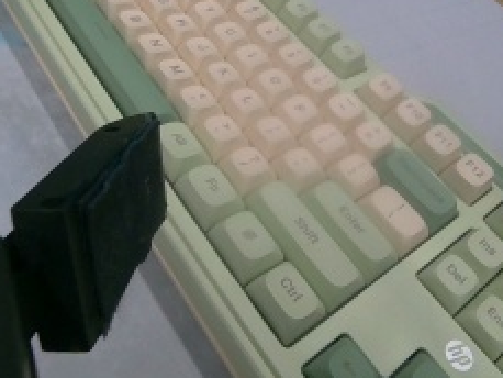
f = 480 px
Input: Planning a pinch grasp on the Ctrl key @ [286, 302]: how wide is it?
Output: 1.7 cm
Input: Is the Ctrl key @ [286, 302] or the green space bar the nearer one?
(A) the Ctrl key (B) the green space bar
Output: A
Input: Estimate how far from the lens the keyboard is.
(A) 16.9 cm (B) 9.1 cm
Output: A
